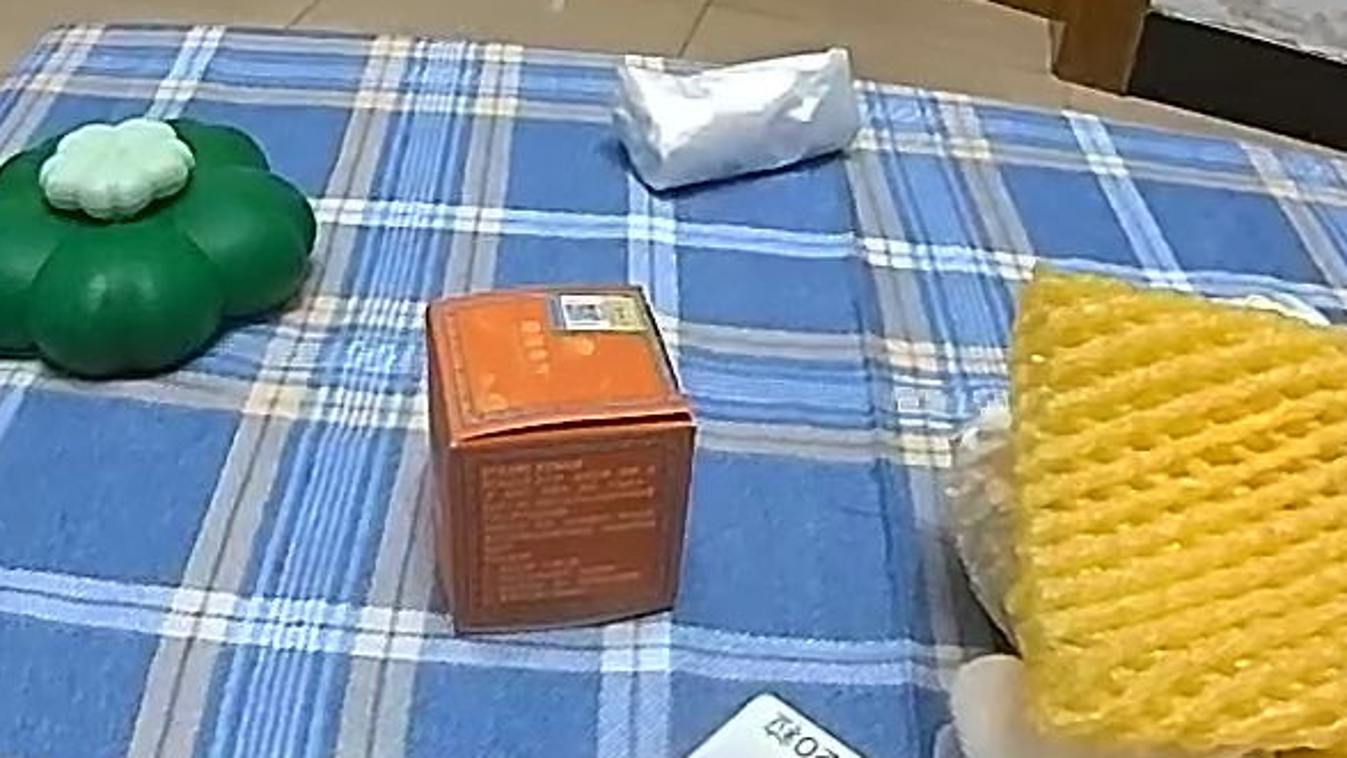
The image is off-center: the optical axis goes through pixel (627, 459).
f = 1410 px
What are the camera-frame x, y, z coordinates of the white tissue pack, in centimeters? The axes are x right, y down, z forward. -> [3.3, -9.6, 40.1]
